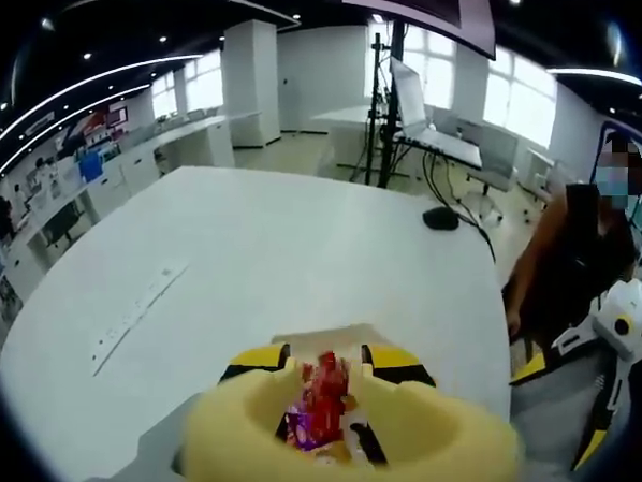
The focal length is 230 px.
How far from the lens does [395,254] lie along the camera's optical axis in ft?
1.28

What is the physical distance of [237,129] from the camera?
357.2 centimetres

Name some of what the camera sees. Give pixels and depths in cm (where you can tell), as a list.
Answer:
- power strip (133,311)
- mouse (440,218): 45.6 cm

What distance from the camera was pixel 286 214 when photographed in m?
0.50

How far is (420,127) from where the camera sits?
0.66 m

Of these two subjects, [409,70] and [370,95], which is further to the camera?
[370,95]

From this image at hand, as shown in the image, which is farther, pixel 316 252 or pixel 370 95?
pixel 370 95

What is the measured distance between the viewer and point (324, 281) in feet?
1.13

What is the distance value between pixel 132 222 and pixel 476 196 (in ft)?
9.29

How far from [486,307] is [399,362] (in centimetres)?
32.1

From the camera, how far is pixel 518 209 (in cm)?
211.9

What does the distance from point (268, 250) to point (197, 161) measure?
9.197 ft

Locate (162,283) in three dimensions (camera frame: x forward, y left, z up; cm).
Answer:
(33.3, 28.8, -7.6)

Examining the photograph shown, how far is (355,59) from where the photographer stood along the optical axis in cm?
313.9

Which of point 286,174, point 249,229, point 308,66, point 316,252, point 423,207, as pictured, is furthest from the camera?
point 308,66

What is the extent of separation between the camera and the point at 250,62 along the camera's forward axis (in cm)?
277.4

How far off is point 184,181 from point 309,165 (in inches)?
89.91

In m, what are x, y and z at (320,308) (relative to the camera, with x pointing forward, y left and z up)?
(0.306, 0.001, -0.094)
